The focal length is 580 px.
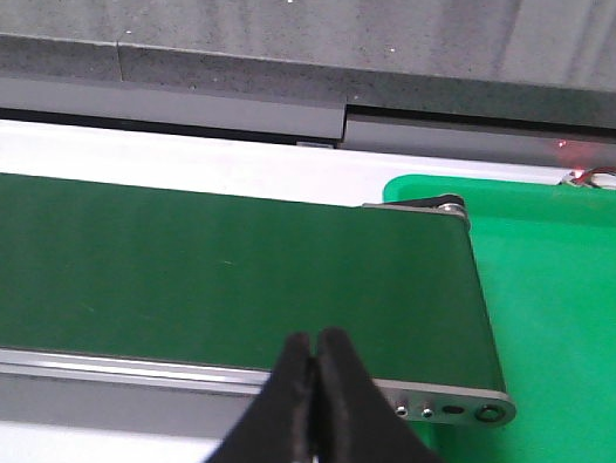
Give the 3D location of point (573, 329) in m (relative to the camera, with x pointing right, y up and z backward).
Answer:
(0.200, -0.074, -0.437)

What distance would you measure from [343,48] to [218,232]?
0.282 metres

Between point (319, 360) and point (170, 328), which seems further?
point (170, 328)

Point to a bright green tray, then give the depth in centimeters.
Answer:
(600,338), 43.2 centimeters

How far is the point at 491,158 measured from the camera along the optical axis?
0.614 m

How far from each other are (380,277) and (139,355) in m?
0.152

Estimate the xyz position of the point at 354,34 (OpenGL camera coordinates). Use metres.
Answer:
(0.049, 0.209, -0.610)

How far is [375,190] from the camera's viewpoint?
1.832 ft

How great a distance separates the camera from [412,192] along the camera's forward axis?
515 mm

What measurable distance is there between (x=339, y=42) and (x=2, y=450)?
456 mm

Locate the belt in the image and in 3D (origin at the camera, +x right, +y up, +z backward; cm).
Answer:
[200, 272], at (-6.7, -2.6, -36.2)

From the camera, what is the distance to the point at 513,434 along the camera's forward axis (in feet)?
1.199

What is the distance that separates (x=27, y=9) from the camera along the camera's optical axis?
590 millimetres

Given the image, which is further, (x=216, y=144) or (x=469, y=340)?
(x=216, y=144)

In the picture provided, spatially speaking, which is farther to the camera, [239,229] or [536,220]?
[536,220]

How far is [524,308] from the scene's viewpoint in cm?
45.0

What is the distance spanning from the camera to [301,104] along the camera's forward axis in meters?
0.582

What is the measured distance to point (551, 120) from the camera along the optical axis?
569mm

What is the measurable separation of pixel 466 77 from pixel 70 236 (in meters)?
0.380
